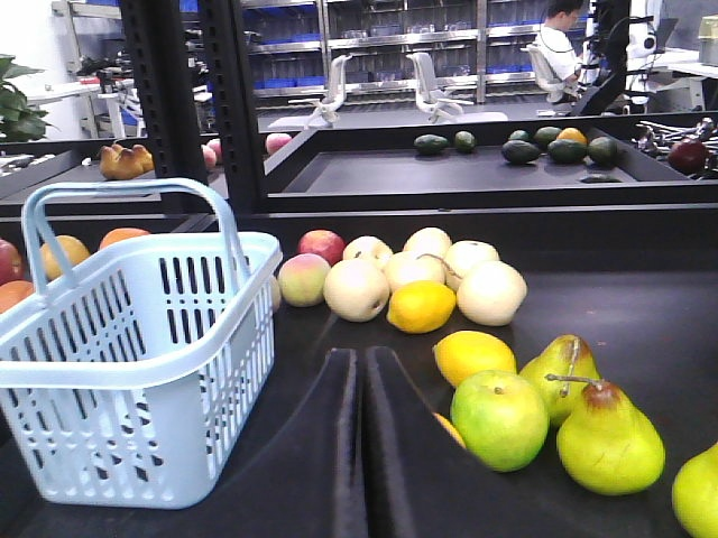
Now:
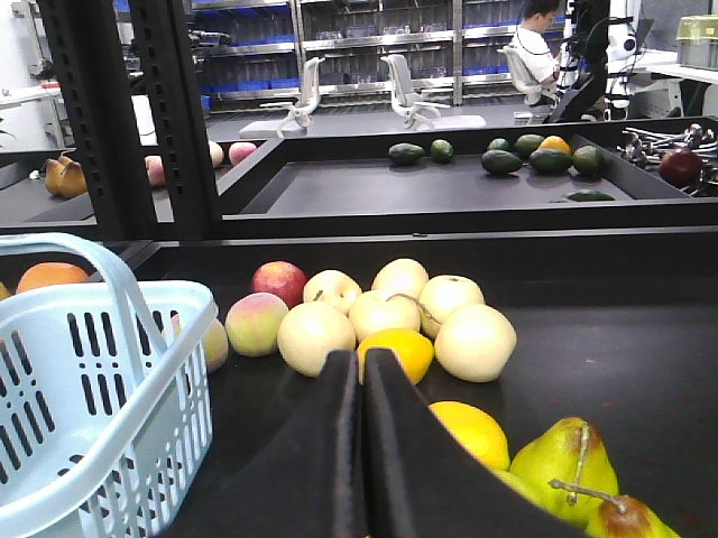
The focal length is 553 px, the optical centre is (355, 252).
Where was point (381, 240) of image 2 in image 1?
[410, 214]
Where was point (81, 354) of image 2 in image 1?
[168, 292]
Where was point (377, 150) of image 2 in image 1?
[403, 141]
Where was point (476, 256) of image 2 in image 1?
[494, 227]
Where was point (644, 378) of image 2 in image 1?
[636, 324]
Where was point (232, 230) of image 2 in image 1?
[278, 205]
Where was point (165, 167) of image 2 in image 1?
[223, 149]
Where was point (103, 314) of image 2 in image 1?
[189, 258]
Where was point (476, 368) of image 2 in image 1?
[491, 312]
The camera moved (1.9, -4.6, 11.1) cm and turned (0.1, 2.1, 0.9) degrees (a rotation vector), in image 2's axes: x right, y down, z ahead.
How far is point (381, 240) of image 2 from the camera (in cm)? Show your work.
In image 1: (410, 214)
Lens distortion: small
With the camera's turn undone = (410, 214) rotated by (-0.1, -2.1, -0.9) degrees = (389, 214)
Shift in y = 214 − 240 = -26 px
Pixels from centre = 214 − 252 = -38 px
Depth = (focal length × move down − pixels from centre × move ahead) ÷ shift = (553 × (-4.6) − (-38) × 11.1) ÷ (-26) = (-2543.8 − (-421.8)) ÷ (-26) = -2122 ÷ (-26) = 81.6 cm
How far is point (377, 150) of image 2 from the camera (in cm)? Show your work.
In image 1: (403, 141)
Lens distortion: small
With the camera's turn undone = (403, 141) rotated by (-0.1, -2.1, -0.9) degrees = (381, 142)
Shift in y = 142 − 150 = -8 px, too small to triangulate
Estimated depth ≈ 159.1 cm
